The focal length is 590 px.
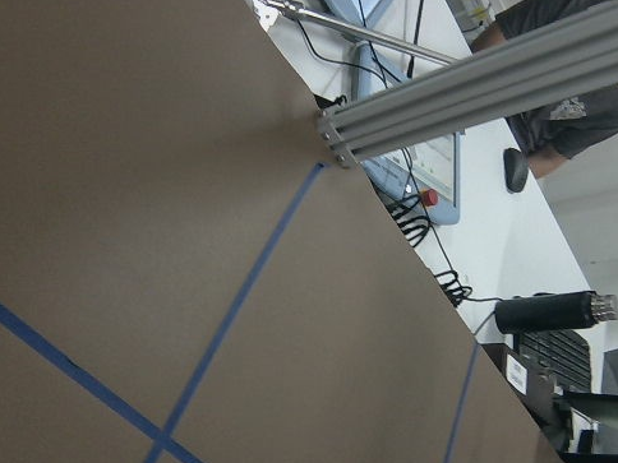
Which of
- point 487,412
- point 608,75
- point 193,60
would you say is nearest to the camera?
point 608,75

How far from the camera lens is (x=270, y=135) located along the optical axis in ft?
2.03

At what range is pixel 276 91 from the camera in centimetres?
63.9

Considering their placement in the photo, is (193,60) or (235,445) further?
(193,60)

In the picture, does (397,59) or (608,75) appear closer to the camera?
(608,75)

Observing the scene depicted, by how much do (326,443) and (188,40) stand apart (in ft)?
1.31

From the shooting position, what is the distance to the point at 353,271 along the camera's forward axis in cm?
63.8

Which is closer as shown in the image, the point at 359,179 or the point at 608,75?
the point at 608,75

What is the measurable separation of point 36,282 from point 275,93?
1.055 feet

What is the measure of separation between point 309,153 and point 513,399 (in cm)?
41.2

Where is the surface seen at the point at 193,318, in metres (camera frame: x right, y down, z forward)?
(-0.098, 0.074, 0.508)

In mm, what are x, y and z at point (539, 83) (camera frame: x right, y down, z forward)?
(195, -125, 497)

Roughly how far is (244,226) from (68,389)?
218 millimetres

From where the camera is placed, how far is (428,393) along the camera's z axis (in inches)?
25.39

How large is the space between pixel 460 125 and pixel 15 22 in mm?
366

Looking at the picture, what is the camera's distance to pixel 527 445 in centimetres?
72.8

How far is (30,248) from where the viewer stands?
42.1 cm

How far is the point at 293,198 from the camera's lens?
60.7 centimetres

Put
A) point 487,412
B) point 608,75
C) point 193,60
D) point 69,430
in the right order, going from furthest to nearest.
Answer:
point 487,412 → point 193,60 → point 608,75 → point 69,430

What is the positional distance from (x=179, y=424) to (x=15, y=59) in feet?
0.96

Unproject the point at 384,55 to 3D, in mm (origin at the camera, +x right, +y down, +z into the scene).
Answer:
(122, -281, 955)

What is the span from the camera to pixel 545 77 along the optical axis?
0.49 metres

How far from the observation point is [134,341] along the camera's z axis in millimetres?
466
